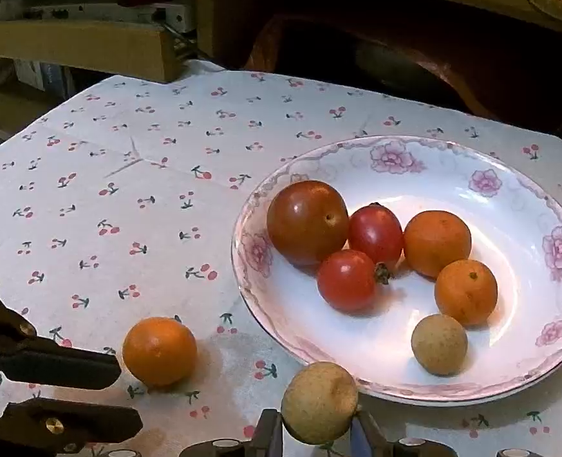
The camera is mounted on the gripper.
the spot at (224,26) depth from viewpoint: 45.4 centimetres
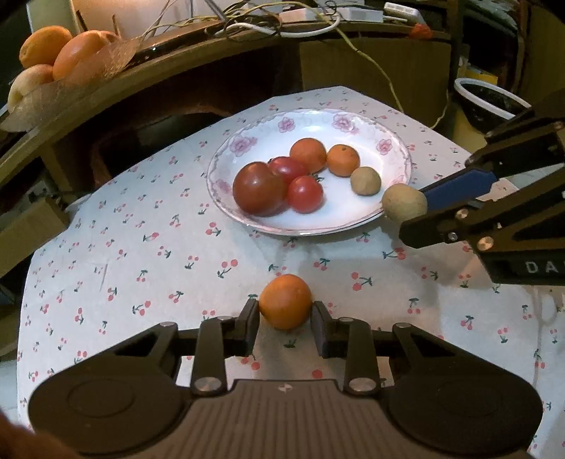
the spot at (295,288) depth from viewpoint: 14.7 centimetres
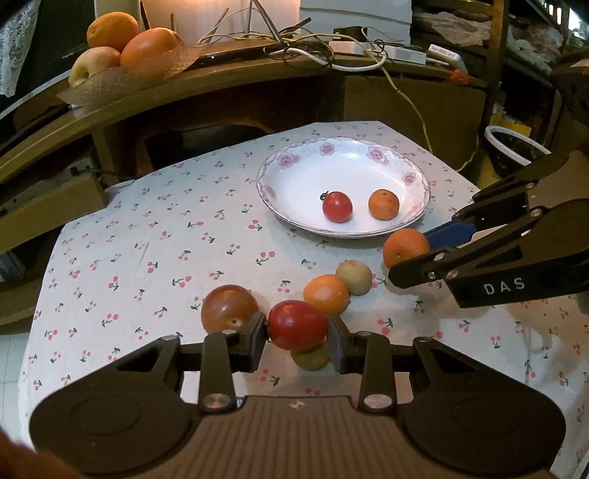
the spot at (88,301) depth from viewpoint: 21.0 centimetres
